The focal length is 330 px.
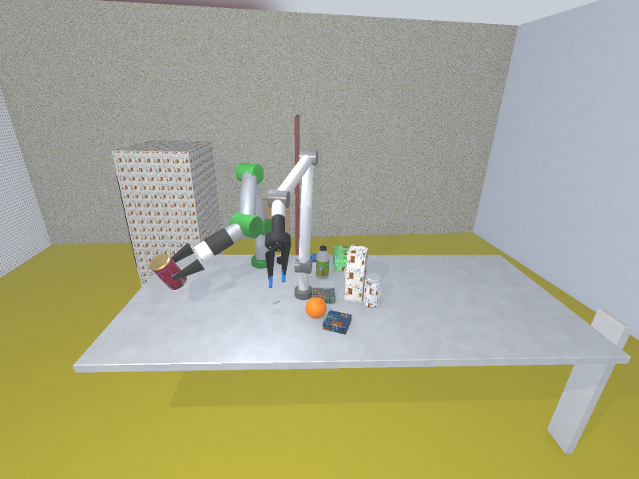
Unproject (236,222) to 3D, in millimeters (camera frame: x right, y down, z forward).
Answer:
(-289, -59, 1128)

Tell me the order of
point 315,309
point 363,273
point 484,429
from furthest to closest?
point 484,429 > point 363,273 > point 315,309

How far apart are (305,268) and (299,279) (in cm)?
5.8

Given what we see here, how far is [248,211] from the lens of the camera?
1164mm

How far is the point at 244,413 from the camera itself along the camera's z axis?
1.866 m

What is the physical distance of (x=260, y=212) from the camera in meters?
1.419

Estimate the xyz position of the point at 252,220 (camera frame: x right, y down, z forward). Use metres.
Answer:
(-0.230, -0.064, 1.112)

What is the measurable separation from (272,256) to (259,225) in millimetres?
240

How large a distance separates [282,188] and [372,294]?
518 millimetres

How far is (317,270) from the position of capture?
143.0 centimetres

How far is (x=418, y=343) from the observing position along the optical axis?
3.488 feet

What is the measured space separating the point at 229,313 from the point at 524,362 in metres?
0.990

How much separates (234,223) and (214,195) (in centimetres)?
154.2

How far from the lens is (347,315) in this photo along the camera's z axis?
114.9cm

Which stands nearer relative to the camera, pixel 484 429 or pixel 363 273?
pixel 363 273

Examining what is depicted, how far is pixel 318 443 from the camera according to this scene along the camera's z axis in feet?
5.610

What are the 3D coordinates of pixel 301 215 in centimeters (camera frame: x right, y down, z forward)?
(-6.7, -9.0, 121.0)

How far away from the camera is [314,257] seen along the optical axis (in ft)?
5.133

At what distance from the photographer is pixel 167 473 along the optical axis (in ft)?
5.112

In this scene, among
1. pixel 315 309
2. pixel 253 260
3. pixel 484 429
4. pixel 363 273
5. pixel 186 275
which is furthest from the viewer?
pixel 484 429

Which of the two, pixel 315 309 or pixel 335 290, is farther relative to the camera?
pixel 335 290

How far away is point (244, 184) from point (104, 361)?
0.729 metres
